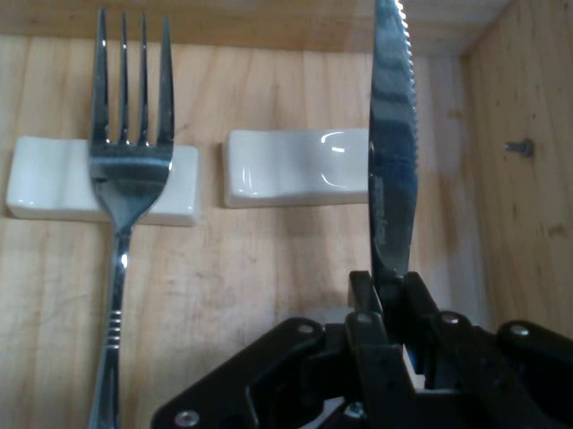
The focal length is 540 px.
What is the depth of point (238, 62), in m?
0.27
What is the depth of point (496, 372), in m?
0.11
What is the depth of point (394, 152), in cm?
17.1
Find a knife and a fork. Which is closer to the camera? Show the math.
Knife: at (392, 176), depth ~ 17.2 cm
Fork: at (128, 172), depth ~ 22.3 cm
Comparison: 17.2 < 22.3
Closer: knife
